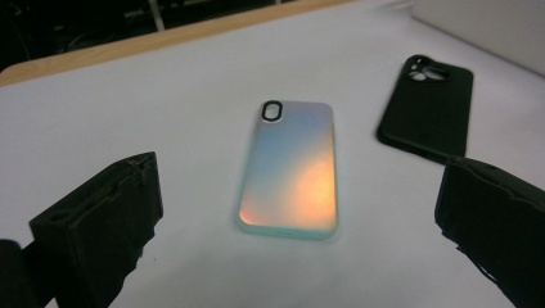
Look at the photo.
Question: Looking at the picture, what's the actual width of the shimmering phone case?
a: 3.6 cm b: 7.7 cm c: 1.6 cm
Answer: b

Question: How far away from the viewer does the shimmering phone case sit?
a: 47.5 cm b: 95.4 cm c: 23.6 cm
Answer: c

